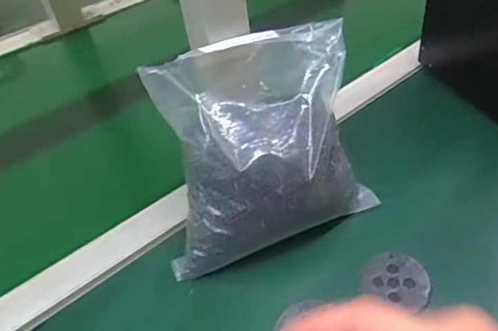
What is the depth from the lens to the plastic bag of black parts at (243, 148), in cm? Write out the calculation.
Edge pixels: (236, 37), (276, 243)
True span across the view ≈ 18.7 cm
Span in the image = √((276 − 236)² + (243 − 37)²) = 210 px
Focal length ≈ 510 px
Depth = focal length × true span / span in the image = 510 × 18.7 / 210 = 45.4 cm
